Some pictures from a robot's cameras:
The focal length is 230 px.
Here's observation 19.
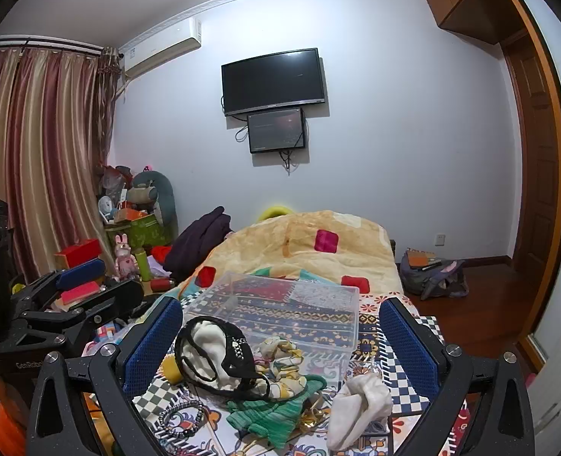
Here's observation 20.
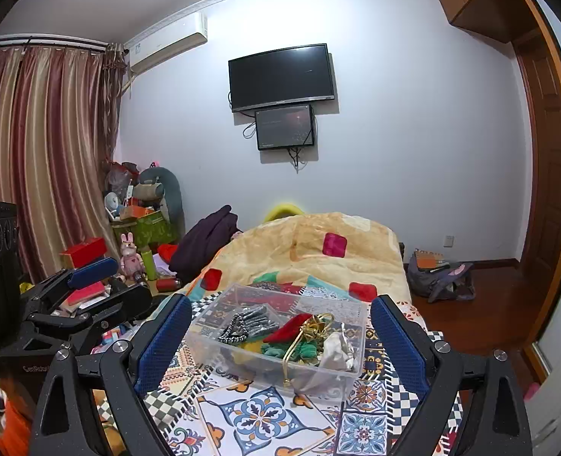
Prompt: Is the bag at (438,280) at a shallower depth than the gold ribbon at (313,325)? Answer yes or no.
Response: no

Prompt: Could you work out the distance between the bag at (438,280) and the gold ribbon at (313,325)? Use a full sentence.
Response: A straight line from the bag at (438,280) to the gold ribbon at (313,325) would be 1.30 metres long.

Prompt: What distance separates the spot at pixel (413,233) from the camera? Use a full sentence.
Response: The photo places the spot at pixel (413,233) at a depth of 1.55 metres.

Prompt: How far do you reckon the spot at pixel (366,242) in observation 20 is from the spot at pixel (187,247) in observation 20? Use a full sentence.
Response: distance from the spot at pixel (366,242) in observation 20 to the spot at pixel (187,247) in observation 20 is roughly 0.77 metres

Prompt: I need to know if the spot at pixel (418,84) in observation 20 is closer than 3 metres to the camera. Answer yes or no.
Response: yes

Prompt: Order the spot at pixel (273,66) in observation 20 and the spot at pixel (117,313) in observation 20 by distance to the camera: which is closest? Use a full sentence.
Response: For the spot at pixel (273,66) in observation 20 versus the spot at pixel (117,313) in observation 20, closer to the camera is the spot at pixel (117,313) in observation 20.

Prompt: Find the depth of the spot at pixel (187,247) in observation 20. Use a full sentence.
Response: Along the camera's viewing axis, the spot at pixel (187,247) in observation 20 is 1.01 metres out.

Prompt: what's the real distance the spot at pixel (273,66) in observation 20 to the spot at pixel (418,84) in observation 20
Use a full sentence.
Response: Going straight from the spot at pixel (273,66) in observation 20 to the spot at pixel (418,84) in observation 20 covers 1.03 metres.

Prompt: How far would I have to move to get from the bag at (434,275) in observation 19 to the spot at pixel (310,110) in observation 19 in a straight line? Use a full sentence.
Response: The Euclidean distance from the bag at (434,275) in observation 19 to the spot at pixel (310,110) in observation 19 measures 1.38 metres.

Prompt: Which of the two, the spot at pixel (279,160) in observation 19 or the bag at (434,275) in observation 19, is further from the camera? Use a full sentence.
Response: Checking the spot at pixel (279,160) in observation 19 against the bag at (434,275) in observation 19, the farther from the camera turns out to be the spot at pixel (279,160) in observation 19.

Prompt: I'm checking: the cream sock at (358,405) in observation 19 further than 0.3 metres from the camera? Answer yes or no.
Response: no

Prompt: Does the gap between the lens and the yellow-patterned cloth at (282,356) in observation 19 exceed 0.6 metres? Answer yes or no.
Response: no

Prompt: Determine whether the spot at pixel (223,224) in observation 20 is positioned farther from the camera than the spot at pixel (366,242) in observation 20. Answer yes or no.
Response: yes

